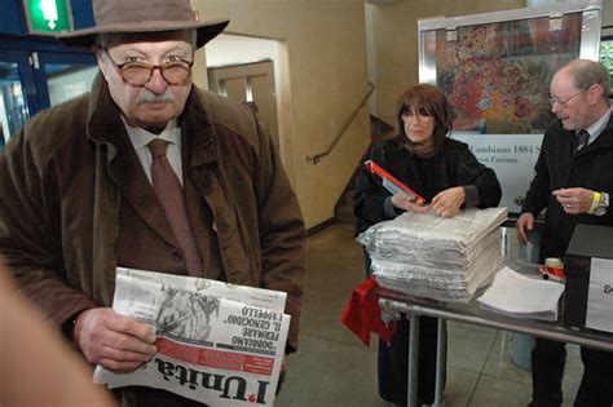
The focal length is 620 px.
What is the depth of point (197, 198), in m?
1.504
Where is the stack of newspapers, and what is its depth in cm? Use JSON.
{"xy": [436, 252], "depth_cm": 181.0}
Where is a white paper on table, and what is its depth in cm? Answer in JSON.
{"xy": [523, 296], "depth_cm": 187.8}
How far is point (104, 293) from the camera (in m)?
1.416
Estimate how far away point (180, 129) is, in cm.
152.1
